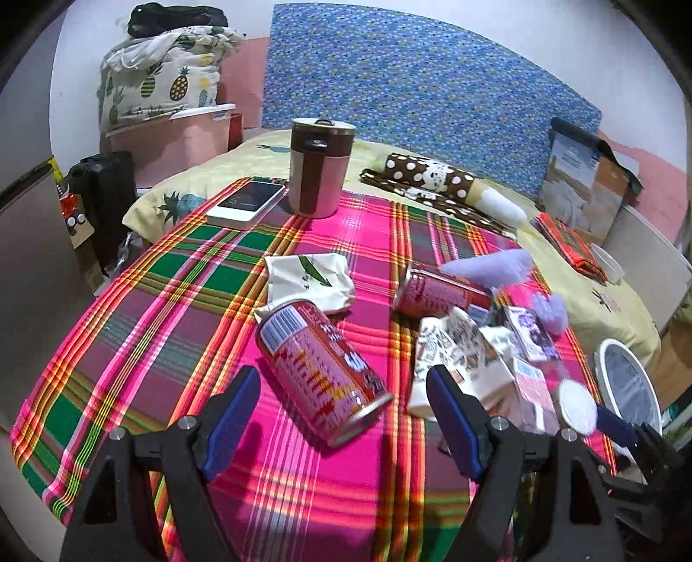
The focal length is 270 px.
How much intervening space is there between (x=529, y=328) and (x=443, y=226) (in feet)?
0.833

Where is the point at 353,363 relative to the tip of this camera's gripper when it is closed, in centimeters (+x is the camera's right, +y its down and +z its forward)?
(0.6, 0.1, 1.4)

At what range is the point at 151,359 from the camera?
0.165 metres

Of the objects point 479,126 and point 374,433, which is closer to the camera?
point 374,433

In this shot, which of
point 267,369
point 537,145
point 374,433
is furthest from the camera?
point 537,145

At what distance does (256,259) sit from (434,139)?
51.57 inches

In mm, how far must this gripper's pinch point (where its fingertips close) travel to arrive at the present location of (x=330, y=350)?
18

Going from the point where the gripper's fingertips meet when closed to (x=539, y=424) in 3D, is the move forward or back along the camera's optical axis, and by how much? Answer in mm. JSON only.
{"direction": "back", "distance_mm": 23}

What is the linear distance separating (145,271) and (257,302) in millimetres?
139

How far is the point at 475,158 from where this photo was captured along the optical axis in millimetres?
1163

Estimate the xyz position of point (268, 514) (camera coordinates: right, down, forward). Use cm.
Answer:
(-4.2, 12.2, 11.0)

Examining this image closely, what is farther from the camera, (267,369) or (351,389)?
(267,369)

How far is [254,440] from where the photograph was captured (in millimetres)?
143

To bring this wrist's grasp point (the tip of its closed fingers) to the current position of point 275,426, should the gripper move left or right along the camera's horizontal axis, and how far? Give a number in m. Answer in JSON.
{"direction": "left", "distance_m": 0.043}

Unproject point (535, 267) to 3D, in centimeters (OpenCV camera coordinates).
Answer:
(36.3, -5.8, 40.5)

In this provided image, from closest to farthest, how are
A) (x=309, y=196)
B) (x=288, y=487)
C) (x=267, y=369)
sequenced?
(x=288, y=487)
(x=267, y=369)
(x=309, y=196)

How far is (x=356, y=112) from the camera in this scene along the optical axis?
3.715 feet

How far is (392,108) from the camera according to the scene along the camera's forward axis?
108.9cm

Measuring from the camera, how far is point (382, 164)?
694mm

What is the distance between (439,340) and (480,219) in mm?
627

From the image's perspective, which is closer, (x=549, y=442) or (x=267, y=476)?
(x=549, y=442)

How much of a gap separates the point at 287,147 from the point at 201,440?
112.6 cm

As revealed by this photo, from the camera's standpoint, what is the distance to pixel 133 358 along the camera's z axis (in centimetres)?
16.0

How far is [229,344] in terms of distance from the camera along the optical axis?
0.192m

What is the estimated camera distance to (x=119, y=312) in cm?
18.4

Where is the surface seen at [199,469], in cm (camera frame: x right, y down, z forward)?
(-4.0, 4.8, 5.6)

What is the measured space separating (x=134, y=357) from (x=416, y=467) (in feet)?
0.733
